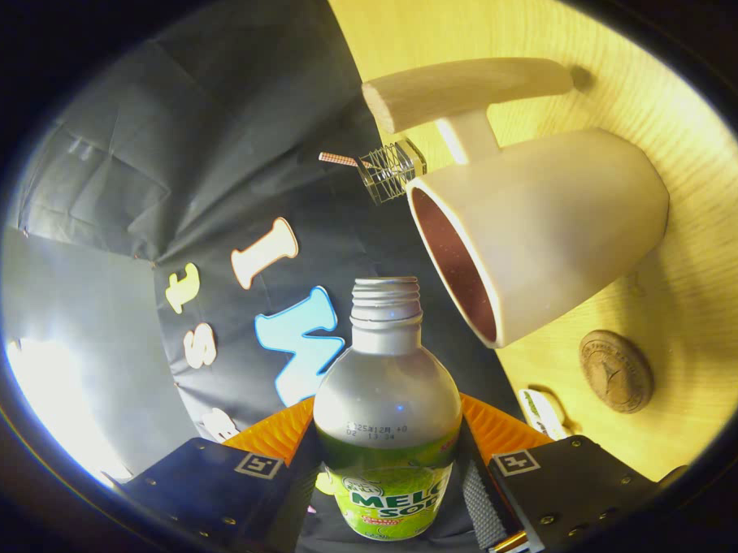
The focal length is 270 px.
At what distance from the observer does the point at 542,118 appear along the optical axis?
101mm

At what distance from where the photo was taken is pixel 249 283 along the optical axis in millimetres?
811

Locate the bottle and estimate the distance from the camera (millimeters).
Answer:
[388, 440], 77 millimeters

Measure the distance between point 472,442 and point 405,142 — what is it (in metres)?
0.46

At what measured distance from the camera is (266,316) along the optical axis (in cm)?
75.6

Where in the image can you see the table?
(698, 253)

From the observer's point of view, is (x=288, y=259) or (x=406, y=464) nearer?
(x=406, y=464)

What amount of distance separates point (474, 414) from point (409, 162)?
0.41m

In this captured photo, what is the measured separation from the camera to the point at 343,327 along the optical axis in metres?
0.67

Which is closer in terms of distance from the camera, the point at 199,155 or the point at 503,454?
the point at 503,454

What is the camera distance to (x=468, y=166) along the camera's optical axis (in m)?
0.07

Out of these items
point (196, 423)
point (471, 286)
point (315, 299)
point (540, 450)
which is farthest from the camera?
point (196, 423)

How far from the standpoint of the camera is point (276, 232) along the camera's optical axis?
0.82 meters

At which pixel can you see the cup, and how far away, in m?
(552, 229), 0.057 m

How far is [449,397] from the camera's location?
91 mm

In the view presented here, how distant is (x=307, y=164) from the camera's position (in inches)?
32.44

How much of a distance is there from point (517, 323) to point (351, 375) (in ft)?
0.20

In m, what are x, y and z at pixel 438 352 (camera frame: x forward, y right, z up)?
(0.581, 0.160, -0.201)

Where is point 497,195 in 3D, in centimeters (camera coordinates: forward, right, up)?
(6.0, 3.3, 2.5)

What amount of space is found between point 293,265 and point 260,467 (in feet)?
2.42
